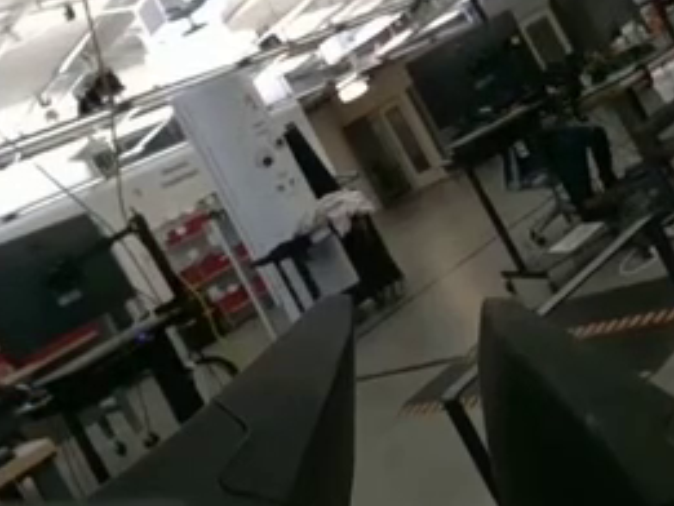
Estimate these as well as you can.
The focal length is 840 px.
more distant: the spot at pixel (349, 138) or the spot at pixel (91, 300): the spot at pixel (349, 138)
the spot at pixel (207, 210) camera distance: 4.34 metres
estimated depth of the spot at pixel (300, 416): 0.07 metres
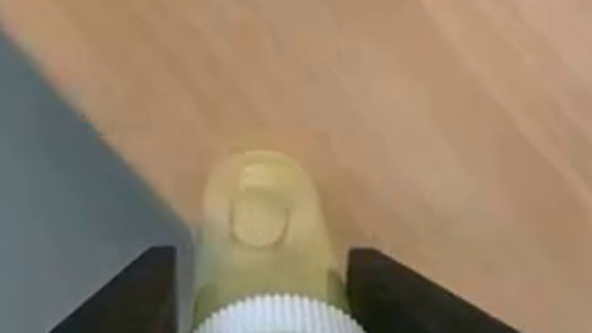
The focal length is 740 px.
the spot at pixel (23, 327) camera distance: 0.19 metres
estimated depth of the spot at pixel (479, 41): 0.16 metres
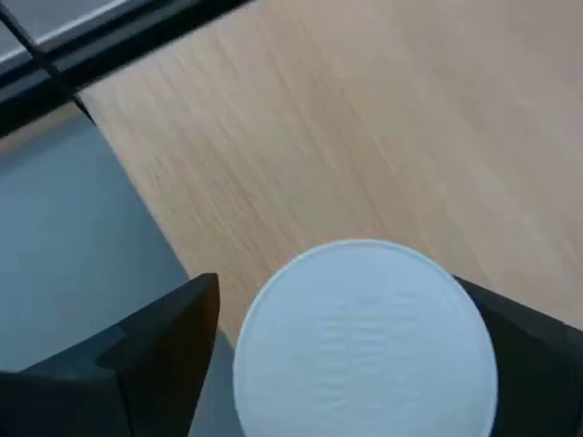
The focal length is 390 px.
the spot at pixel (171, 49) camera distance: 0.15 metres
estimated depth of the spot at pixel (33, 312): 0.17 metres
